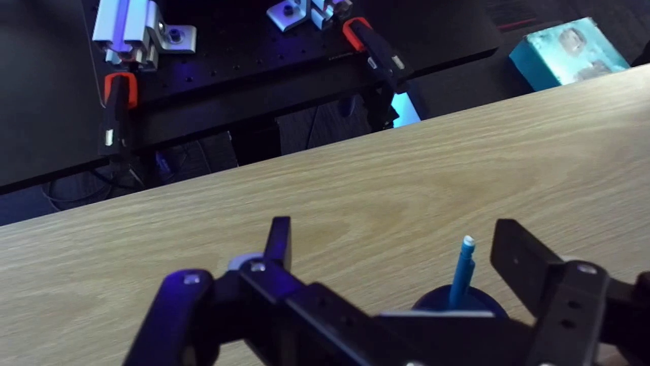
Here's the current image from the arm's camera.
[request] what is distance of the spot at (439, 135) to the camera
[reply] 16.1 inches
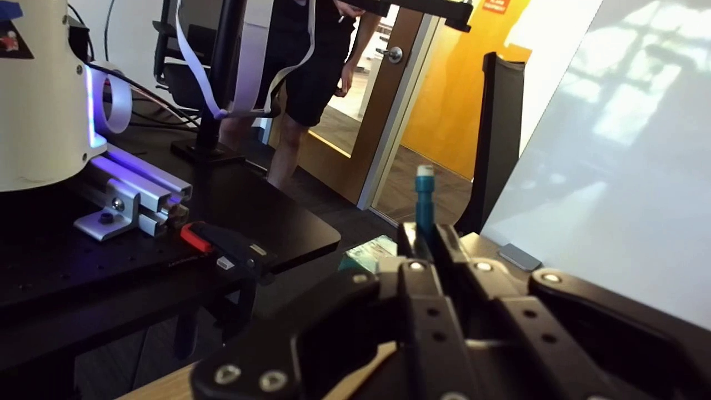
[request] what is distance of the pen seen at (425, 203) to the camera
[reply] 6.6 inches
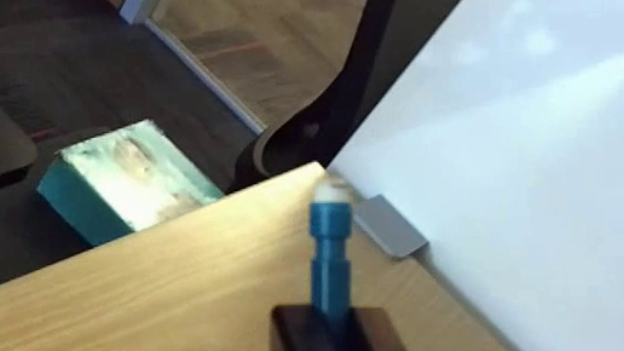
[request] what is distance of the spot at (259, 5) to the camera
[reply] 115.6 inches
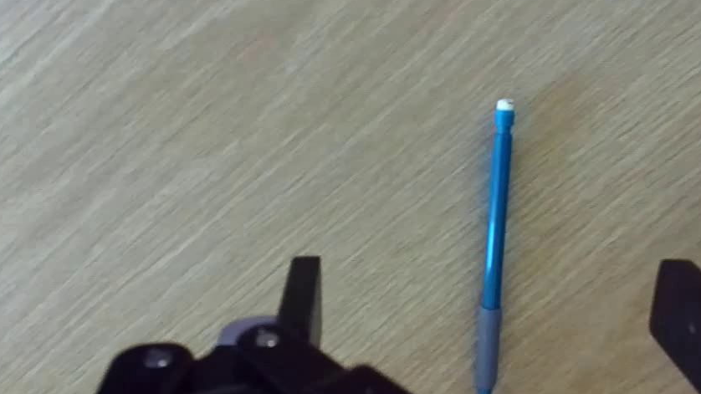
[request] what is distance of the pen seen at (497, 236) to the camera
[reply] 10.4 inches
